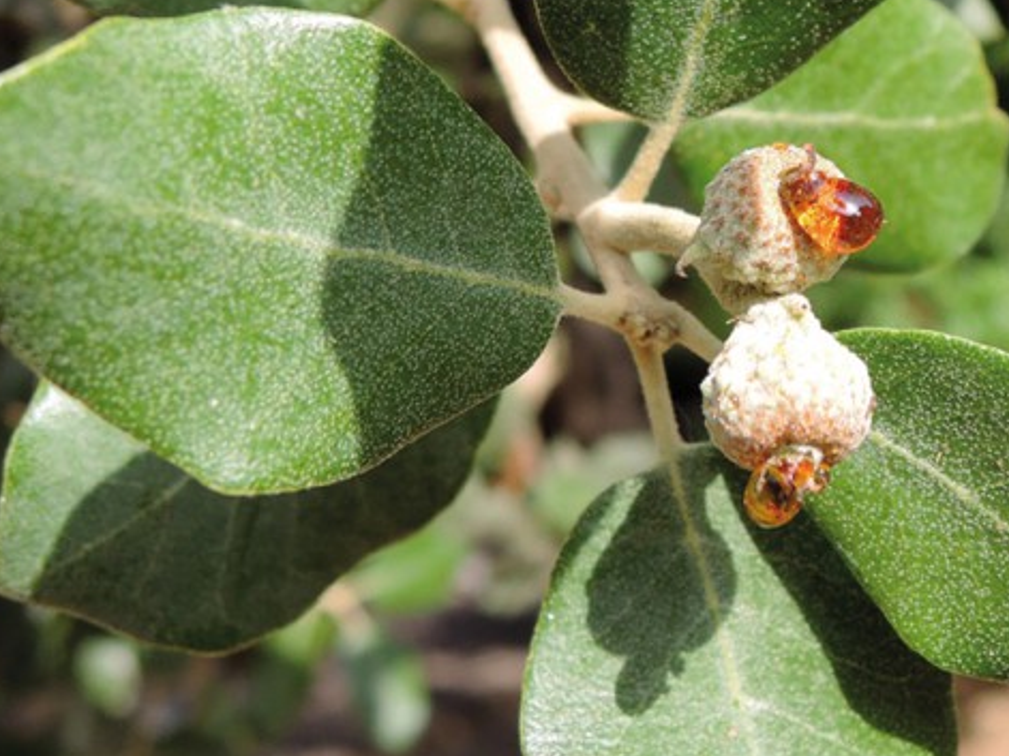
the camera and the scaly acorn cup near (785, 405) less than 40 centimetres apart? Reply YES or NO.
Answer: YES
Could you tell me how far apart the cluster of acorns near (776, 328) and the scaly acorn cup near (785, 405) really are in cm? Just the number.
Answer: 0.6
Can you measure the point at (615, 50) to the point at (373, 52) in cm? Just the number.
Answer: 2.4
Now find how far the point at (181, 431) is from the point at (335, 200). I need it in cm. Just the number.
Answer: 2.0
